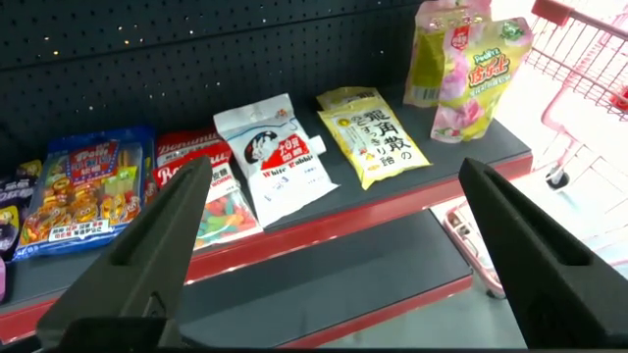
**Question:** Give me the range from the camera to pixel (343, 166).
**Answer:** 0.55 m

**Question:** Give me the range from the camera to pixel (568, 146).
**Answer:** 0.96 m

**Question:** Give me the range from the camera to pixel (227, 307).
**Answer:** 0.78 m

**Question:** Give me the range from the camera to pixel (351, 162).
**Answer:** 0.55 m

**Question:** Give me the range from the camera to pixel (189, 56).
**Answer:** 0.54 m

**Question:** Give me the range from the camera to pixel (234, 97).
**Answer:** 0.62 m

